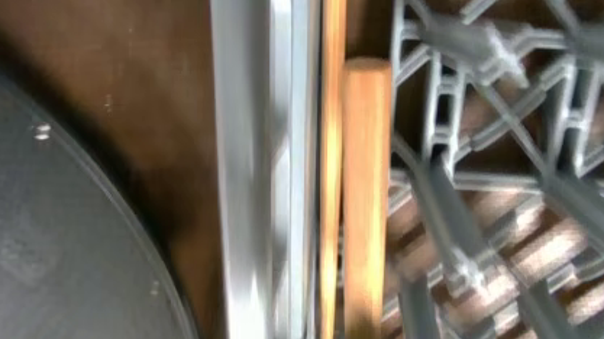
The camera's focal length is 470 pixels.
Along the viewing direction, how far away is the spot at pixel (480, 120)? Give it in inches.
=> 6.9
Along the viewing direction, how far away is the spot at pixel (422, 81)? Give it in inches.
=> 7.0
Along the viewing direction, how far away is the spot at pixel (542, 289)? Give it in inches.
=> 7.6
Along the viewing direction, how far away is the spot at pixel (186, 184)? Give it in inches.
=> 8.5
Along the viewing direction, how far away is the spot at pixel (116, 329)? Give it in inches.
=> 9.4
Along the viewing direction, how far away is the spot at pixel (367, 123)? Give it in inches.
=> 2.8
